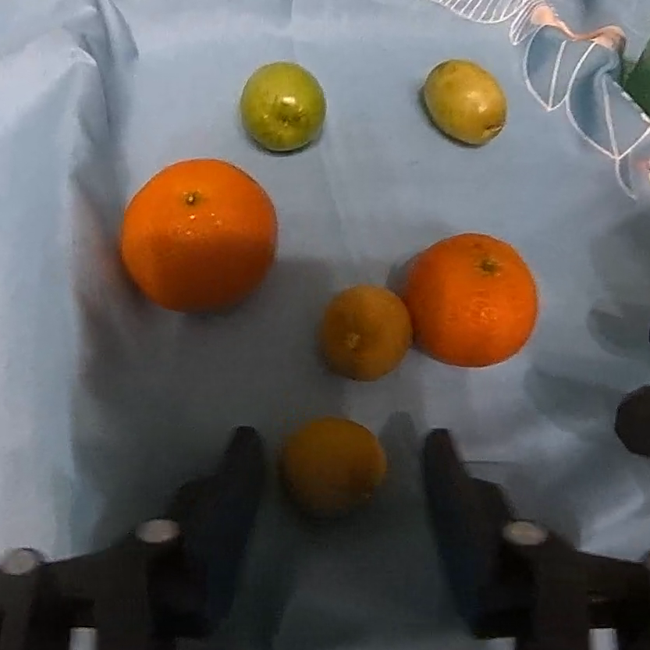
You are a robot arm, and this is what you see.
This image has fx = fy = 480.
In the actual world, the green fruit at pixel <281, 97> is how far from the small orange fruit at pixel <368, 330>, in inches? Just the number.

3.7

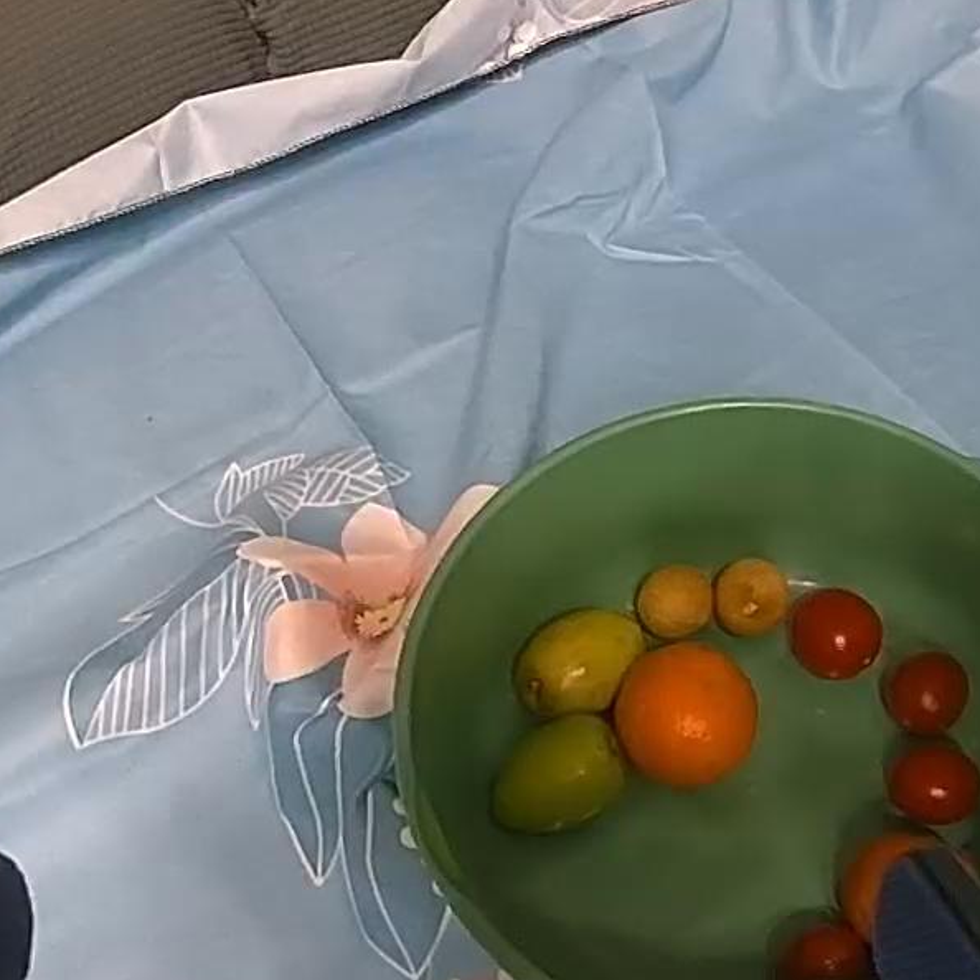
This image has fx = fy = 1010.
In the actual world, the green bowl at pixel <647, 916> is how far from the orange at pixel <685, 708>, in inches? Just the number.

2.6

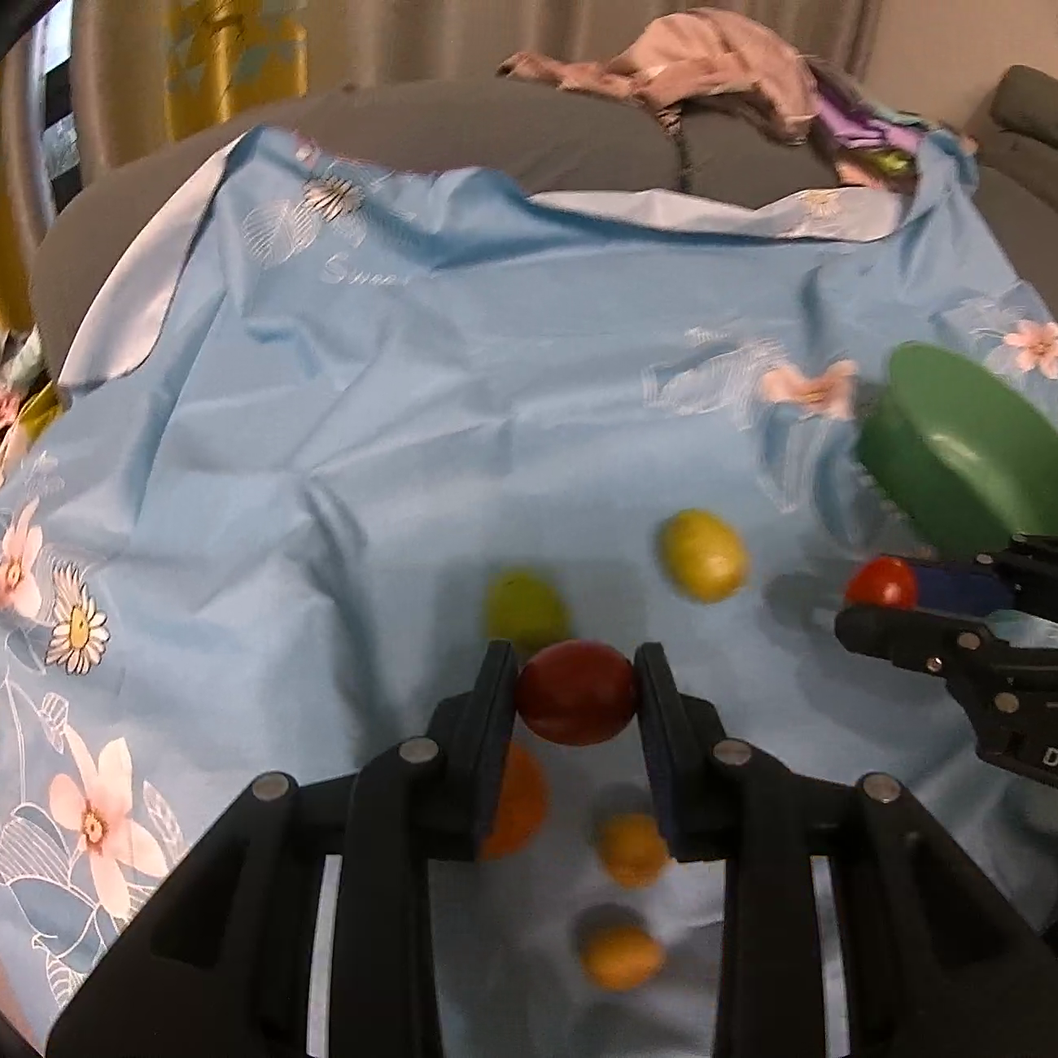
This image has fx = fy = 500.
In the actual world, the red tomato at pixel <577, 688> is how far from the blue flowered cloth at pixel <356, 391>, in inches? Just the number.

9.2

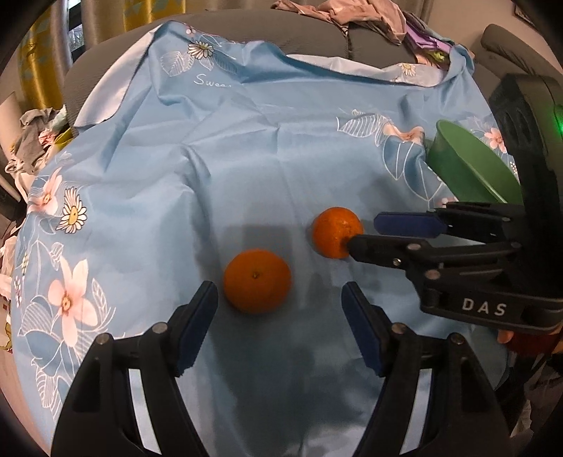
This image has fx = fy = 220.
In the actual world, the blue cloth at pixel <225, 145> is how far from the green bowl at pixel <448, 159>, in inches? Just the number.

10.4

